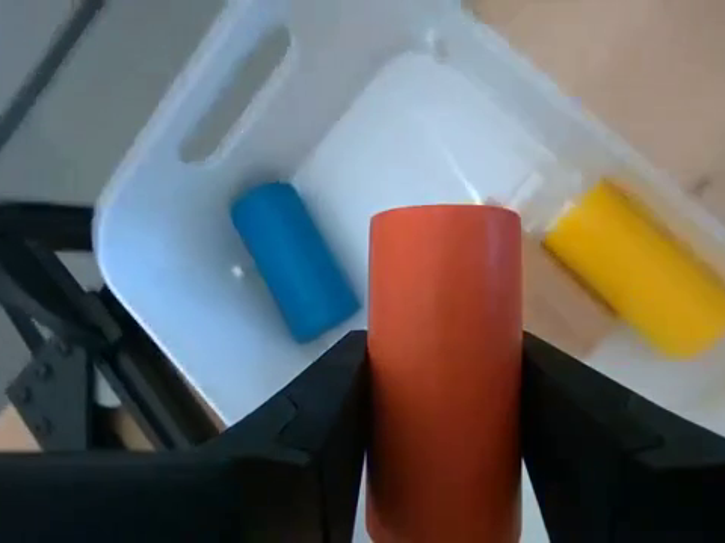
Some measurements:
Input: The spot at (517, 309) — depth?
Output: 8.5 cm.
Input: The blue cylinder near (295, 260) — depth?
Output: 19.9 cm.
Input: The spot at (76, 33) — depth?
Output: 131.3 cm.
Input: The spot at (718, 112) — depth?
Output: 16.7 cm.
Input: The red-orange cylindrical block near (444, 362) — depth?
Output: 8.0 cm.
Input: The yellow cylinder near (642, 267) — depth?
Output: 15.4 cm.
